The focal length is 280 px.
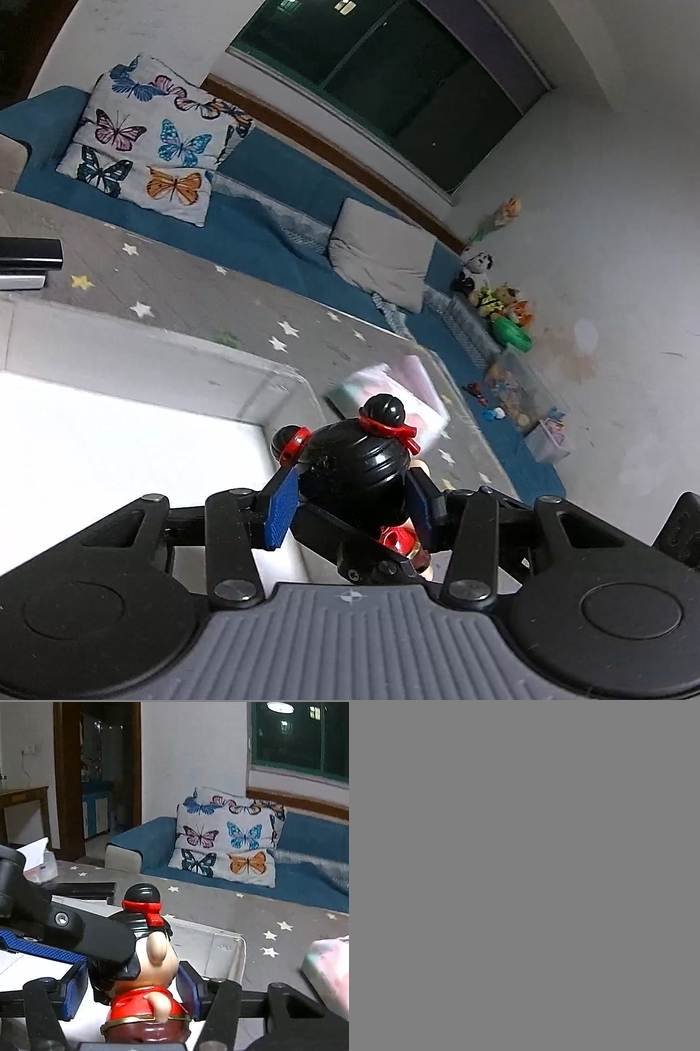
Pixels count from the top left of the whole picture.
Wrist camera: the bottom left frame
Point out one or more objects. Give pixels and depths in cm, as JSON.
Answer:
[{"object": "white box", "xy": [209, 944], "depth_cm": 31.4}, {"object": "figurine", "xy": [146, 970], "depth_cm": 12.5}]

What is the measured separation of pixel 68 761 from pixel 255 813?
1762 mm

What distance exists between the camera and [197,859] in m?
1.556

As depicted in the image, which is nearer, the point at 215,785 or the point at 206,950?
the point at 206,950

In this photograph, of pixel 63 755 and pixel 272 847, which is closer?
pixel 272 847

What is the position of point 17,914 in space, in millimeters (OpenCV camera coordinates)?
(-53, 12, 82)

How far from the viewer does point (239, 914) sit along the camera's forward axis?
1.623 feet

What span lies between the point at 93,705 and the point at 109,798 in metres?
1.362

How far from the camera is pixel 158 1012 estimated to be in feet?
0.348

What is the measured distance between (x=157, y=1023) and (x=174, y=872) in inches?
54.33

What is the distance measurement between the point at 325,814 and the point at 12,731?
2.969 m

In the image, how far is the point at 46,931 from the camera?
0.097 meters

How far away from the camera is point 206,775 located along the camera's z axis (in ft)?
6.303

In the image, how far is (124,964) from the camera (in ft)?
0.404

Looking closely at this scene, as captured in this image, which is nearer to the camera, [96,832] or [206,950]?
[206,950]

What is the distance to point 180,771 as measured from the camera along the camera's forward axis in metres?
1.961

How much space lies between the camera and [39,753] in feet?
7.295

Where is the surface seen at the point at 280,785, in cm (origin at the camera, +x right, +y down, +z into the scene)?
(90.8, -77.1, 213.8)
